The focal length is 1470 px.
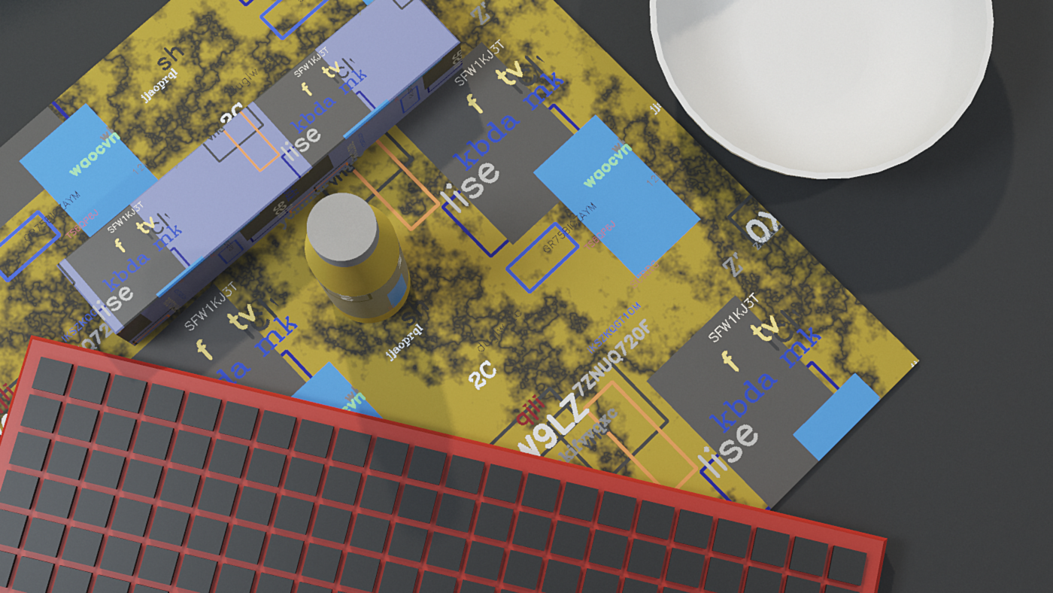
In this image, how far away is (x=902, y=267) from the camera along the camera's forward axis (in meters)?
0.758

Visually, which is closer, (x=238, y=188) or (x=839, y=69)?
(x=238, y=188)

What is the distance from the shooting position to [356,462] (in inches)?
28.21

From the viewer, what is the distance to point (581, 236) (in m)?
0.756

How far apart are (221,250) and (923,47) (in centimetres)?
37.5

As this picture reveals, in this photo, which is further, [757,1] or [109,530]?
[757,1]

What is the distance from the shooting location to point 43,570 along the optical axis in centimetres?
70.6

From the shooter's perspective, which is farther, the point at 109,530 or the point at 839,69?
the point at 839,69

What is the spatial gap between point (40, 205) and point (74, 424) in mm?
119

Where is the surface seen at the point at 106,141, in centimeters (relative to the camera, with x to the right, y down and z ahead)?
(-21.8, -8.0, 76.3)

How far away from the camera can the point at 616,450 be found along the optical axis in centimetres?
73.6

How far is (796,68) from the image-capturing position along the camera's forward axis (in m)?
0.773

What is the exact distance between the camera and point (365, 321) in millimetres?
743

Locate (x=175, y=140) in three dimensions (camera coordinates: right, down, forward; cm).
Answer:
(-18.2, -8.1, 76.4)

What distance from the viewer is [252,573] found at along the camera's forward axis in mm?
706

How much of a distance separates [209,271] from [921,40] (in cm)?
38.5

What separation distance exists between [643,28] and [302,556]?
32.5 centimetres
